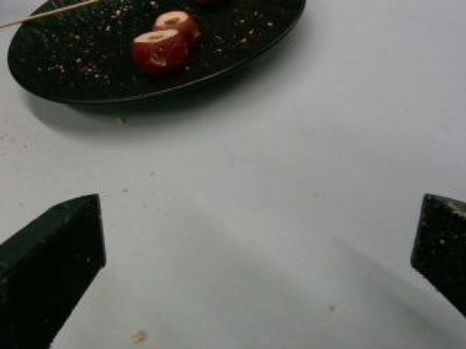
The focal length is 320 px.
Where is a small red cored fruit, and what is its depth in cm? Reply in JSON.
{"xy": [159, 47], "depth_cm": 17.1}
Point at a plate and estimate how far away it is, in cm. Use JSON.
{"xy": [70, 61], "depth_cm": 21.3}
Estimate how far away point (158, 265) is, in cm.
12.9
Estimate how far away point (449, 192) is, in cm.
13.0
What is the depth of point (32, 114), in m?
0.20
